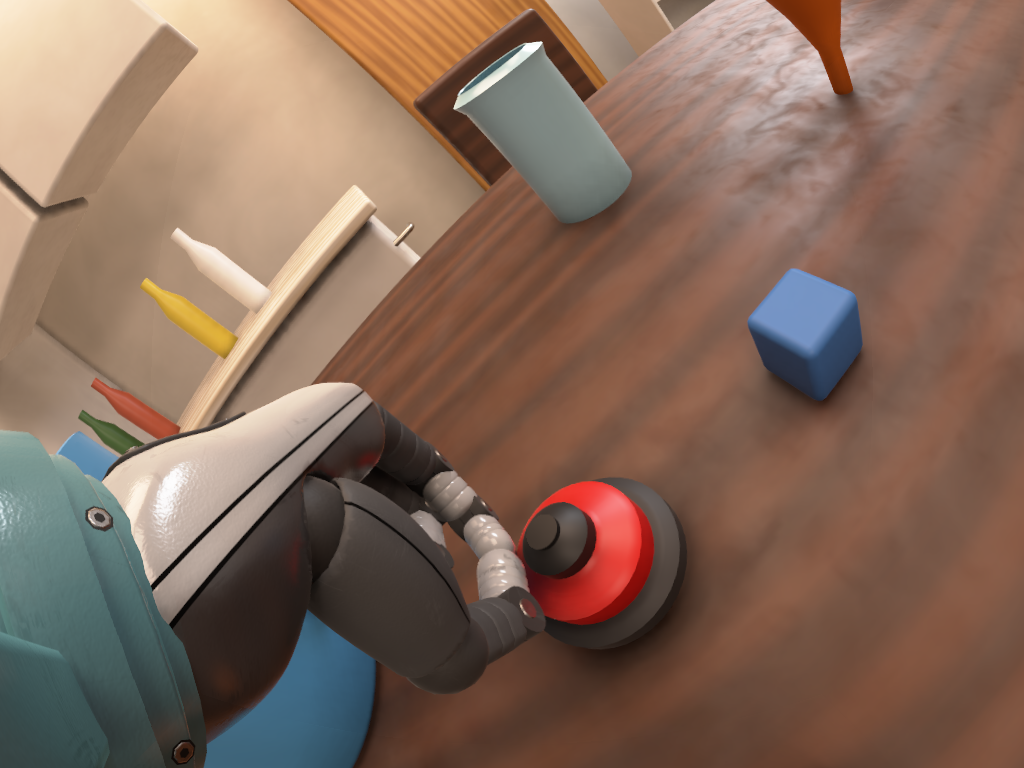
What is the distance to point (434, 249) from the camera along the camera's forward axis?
533 mm

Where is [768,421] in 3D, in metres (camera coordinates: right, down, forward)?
(0.102, 0.015, 0.163)

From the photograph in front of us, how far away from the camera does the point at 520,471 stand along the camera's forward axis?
0.785ft

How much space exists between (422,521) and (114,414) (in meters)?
2.27

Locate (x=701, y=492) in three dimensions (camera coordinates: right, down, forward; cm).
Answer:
(7.5, 4.3, 16.7)

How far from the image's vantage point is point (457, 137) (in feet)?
2.85

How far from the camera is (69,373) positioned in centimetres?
141.1

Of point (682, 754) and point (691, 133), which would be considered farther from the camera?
point (691, 133)

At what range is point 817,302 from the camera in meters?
0.14

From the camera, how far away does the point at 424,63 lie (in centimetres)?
144.3

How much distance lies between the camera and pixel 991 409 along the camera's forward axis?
98mm

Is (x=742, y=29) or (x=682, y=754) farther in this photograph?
(x=742, y=29)

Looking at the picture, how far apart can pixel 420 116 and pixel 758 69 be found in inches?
61.35

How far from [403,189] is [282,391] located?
116.5 cm

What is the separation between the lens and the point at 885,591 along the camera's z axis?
0.10m

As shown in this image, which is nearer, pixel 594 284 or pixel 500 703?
pixel 500 703

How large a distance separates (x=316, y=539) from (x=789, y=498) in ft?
0.50

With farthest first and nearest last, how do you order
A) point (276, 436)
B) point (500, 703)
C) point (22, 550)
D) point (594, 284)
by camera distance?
point (594, 284) → point (500, 703) → point (276, 436) → point (22, 550)

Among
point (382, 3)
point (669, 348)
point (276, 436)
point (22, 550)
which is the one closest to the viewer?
point (22, 550)

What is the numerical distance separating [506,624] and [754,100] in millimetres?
394

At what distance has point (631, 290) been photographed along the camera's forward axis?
261 mm

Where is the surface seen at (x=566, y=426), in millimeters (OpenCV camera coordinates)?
(28, 22, 236)

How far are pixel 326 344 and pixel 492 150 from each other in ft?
2.00
